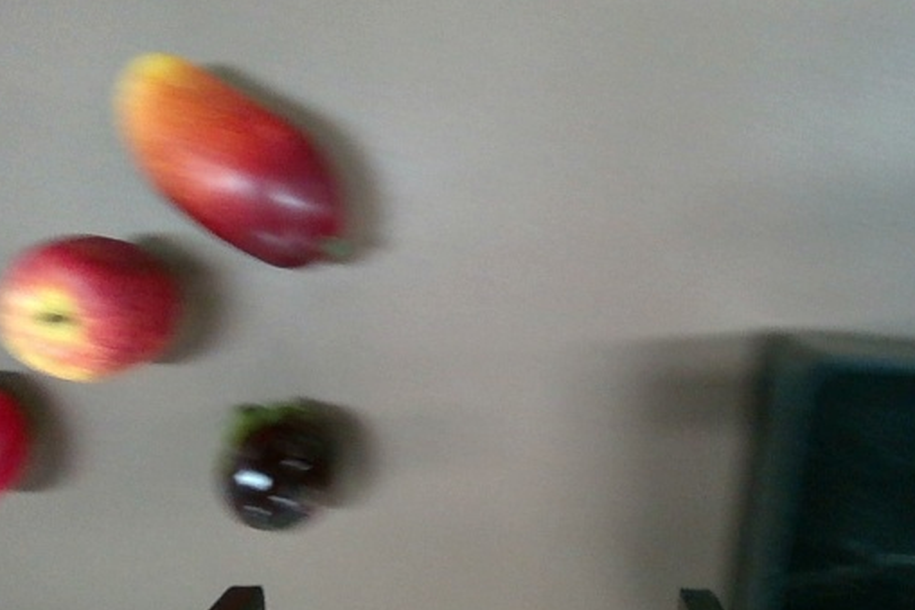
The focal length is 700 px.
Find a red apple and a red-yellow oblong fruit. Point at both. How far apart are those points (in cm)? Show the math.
Red apple: at (87, 308), depth ≈ 31.9 cm
Red-yellow oblong fruit: at (211, 148), depth ≈ 30.0 cm
Difference in the image plane ≈ 9.4 cm
Depth difference = 31.9 - 30.0 = 1.9 cm
Straight-line distance = sqrt(difference in the image plane^2 + depth difference^2) = sqrt(9.4^2 + 1.9^2) = 9.6 cm
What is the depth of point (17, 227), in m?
0.381
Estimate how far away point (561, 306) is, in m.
0.350
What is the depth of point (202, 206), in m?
0.309
